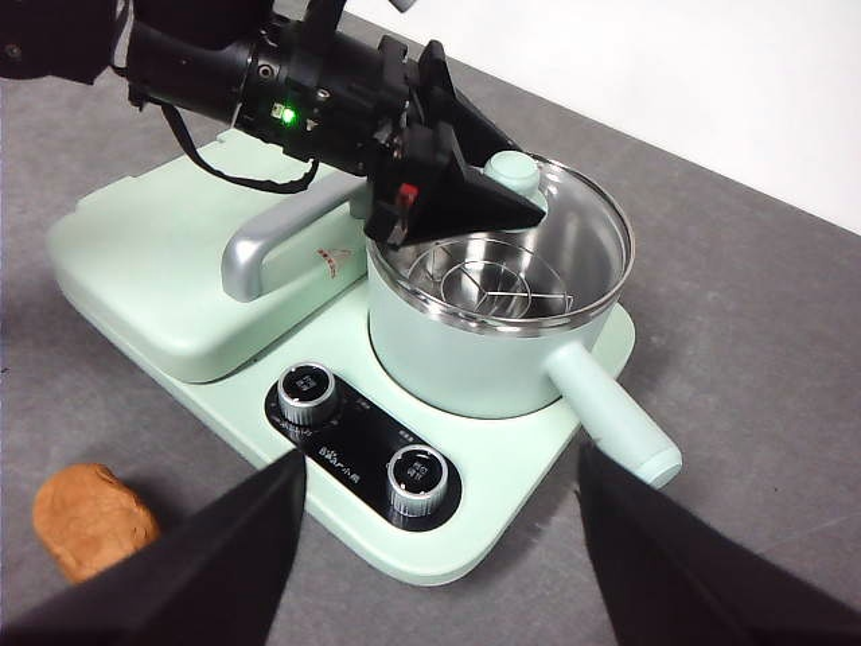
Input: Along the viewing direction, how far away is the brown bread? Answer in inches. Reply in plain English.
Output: Roughly 12.7 inches from the viewpoint.
